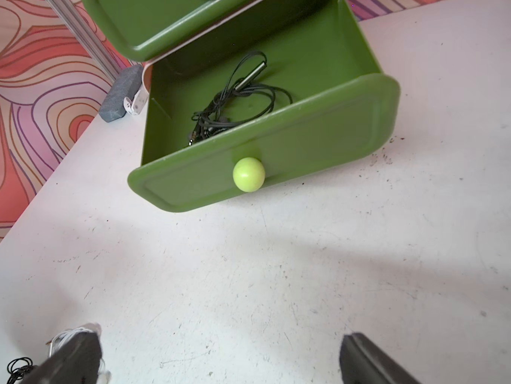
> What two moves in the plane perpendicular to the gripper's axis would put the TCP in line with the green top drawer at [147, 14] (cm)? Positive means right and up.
-7.1, 12.9
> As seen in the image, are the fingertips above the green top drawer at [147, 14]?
no
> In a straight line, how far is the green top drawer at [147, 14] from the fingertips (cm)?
25.5
